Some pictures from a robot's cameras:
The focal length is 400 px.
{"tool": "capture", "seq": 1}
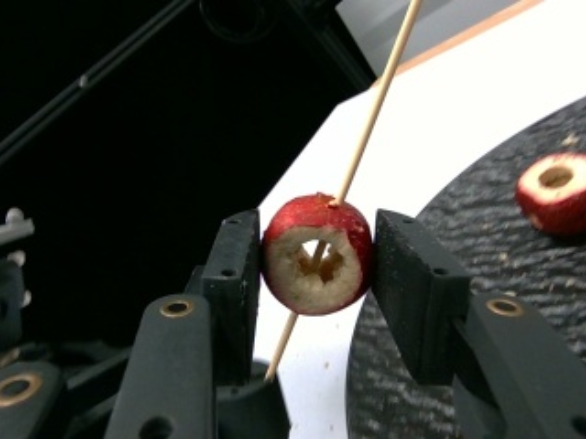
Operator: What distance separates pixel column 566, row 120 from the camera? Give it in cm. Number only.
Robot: 17.9
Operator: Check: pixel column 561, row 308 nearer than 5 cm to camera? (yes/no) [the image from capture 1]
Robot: no
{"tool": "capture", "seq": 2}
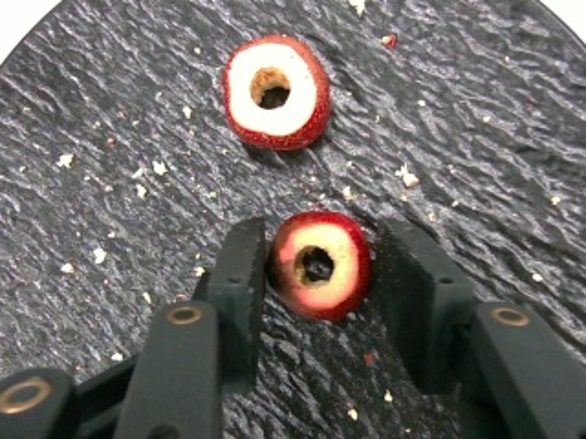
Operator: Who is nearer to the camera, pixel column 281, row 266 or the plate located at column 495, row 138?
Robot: pixel column 281, row 266
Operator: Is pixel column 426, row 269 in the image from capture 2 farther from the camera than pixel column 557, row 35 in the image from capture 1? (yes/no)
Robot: no
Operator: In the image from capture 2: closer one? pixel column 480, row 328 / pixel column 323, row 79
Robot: pixel column 480, row 328
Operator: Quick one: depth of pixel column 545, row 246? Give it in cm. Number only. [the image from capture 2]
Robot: 10.2
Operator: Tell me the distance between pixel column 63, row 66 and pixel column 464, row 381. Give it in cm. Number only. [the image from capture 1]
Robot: 133.0
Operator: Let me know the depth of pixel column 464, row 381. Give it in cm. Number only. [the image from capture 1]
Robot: 6.7
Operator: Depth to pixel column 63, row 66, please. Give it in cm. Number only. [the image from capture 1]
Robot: 111.1
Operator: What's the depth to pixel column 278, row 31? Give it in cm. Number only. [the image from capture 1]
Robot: 150.4
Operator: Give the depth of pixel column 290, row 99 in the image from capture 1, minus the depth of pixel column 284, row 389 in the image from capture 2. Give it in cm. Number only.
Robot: 144.4
